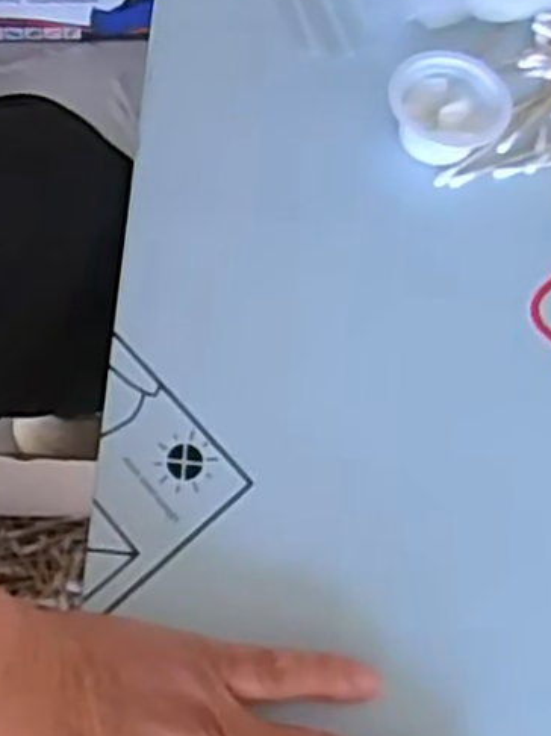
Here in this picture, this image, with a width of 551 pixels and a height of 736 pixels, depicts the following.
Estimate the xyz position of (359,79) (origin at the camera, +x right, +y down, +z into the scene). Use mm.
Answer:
(41, -141, 483)

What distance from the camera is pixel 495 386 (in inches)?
16.97

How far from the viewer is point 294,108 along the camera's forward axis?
1.564 ft

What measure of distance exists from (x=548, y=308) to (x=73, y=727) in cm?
25.2

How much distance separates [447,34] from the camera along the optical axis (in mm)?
494

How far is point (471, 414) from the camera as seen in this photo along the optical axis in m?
0.424

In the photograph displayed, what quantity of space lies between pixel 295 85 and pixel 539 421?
0.629ft

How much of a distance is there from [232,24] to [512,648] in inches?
12.00

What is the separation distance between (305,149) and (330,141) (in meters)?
0.013

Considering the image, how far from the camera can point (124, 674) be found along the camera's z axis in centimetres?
34.3

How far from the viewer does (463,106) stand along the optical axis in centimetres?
45.2

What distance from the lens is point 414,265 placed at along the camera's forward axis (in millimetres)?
454

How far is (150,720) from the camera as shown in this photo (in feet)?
1.110

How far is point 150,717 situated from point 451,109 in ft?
0.906

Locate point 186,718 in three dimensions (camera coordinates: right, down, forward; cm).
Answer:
(-2.9, 10.8, 34.4)

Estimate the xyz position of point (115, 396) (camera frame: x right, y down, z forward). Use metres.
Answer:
(-0.064, 0.010, 0.411)

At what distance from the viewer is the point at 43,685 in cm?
32.5

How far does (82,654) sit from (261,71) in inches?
10.95
